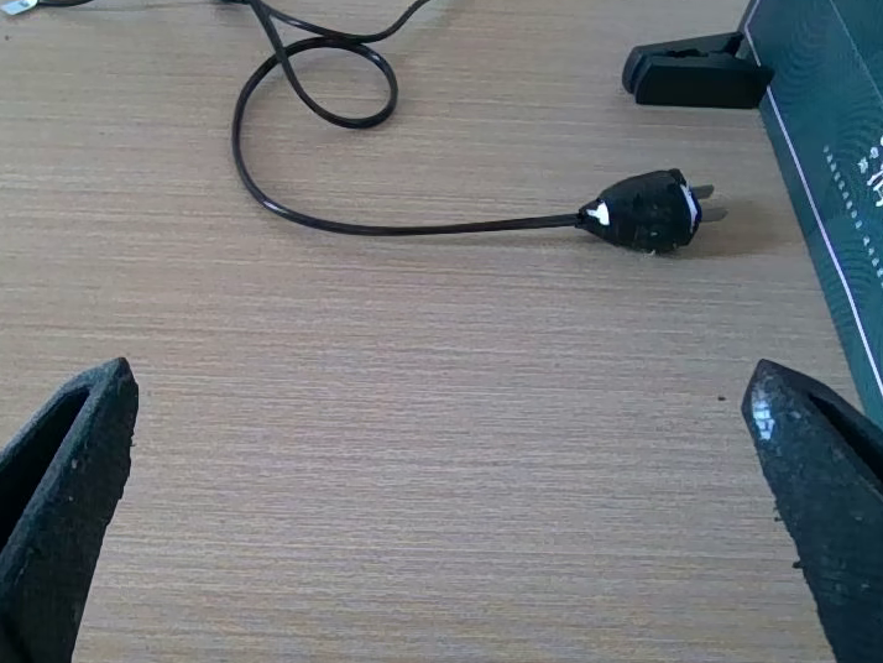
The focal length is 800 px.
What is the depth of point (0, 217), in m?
0.344
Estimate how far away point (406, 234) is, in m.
0.351
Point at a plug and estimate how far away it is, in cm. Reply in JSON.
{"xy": [642, 217], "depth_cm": 34.4}
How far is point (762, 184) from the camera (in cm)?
38.4
